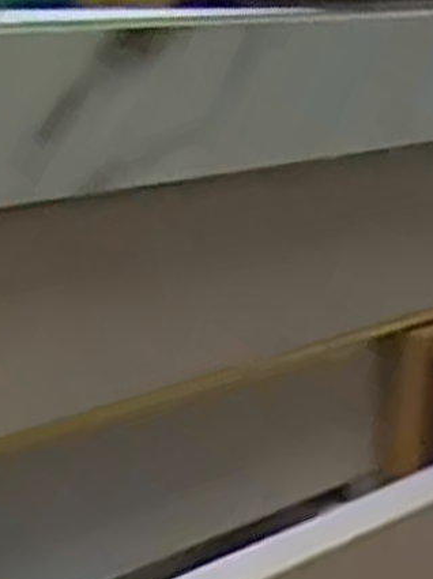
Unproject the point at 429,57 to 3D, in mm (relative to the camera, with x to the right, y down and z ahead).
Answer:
(94, -102, 457)

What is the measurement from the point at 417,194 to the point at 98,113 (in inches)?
8.18

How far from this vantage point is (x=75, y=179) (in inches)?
12.58

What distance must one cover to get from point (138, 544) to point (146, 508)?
0.01m

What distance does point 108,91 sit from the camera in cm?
31.5

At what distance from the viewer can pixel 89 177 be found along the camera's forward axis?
32.0 cm

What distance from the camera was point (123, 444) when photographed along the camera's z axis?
383mm

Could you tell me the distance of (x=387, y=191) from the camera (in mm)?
448

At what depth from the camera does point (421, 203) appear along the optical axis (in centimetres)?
48.7

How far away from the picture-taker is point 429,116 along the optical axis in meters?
0.50

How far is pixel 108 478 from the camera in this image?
38.6 cm

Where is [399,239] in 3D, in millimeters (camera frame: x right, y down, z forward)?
(89, -25, 503)

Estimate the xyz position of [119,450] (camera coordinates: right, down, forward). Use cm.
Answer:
(-3.7, 6.1, 38.4)

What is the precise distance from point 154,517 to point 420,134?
0.24 metres

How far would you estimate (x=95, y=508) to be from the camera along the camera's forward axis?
38.5 cm
